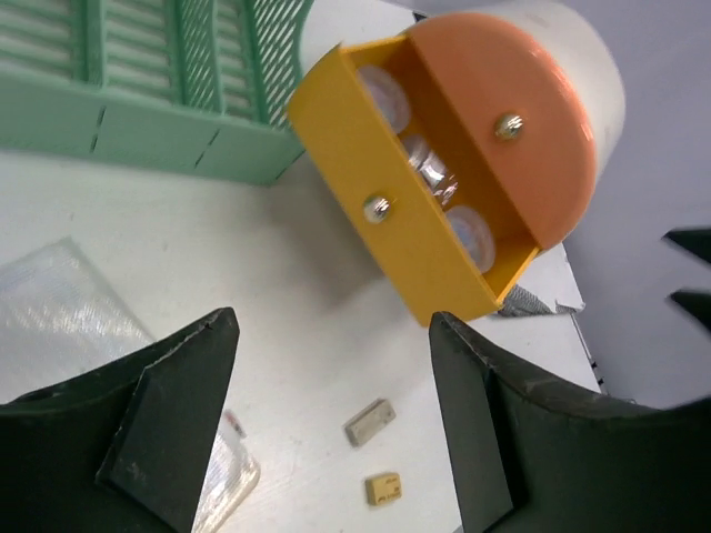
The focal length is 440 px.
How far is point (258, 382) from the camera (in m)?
0.372
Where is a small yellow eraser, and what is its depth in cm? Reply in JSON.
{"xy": [383, 488], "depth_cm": 40.4}
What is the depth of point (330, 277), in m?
0.452
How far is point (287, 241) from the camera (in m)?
0.433
